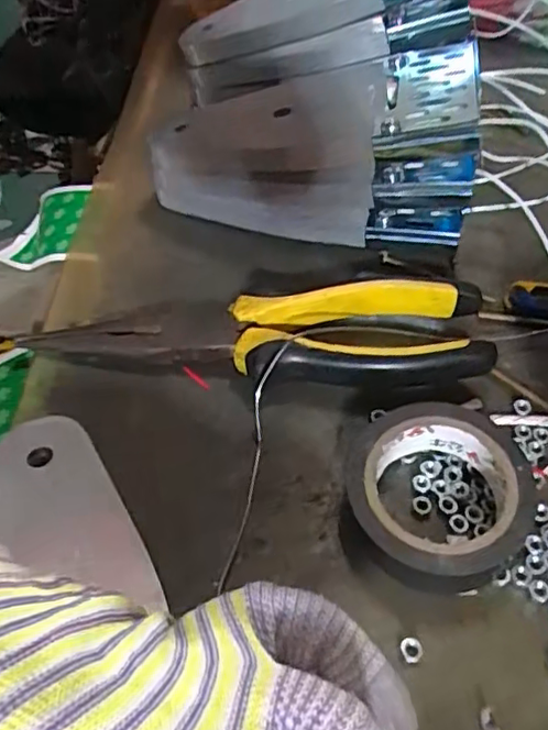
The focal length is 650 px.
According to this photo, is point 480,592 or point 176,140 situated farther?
point 176,140

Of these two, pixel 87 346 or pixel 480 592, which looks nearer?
pixel 480 592

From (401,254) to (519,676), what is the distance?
0.187m

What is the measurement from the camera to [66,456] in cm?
23.5

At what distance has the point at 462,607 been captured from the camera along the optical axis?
0.215 m

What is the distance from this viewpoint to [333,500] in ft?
0.785

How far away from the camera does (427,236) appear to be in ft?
0.984

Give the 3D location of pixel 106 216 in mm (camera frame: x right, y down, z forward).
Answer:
(-86, -77, 336)

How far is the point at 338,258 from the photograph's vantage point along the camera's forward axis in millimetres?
313

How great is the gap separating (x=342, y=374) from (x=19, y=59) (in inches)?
36.83

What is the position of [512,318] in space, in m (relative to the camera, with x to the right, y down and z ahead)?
(0.109, -0.021, 0.291)

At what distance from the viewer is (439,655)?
205 millimetres

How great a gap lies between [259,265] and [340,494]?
12.5 cm

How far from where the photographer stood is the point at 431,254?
311 mm

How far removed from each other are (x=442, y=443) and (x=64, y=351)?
0.159m

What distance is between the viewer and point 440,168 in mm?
282

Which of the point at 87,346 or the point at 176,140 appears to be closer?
the point at 87,346

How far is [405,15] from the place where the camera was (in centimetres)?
32.7

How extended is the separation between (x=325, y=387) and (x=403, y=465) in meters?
0.045

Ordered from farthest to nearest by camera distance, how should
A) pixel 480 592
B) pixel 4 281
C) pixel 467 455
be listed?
pixel 4 281
pixel 467 455
pixel 480 592

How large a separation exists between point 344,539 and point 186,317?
0.116 metres

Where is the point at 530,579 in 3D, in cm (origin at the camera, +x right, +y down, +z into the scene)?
(8.6, 7.2, 21.8)

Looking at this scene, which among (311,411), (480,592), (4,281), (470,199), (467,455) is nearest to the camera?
(480,592)
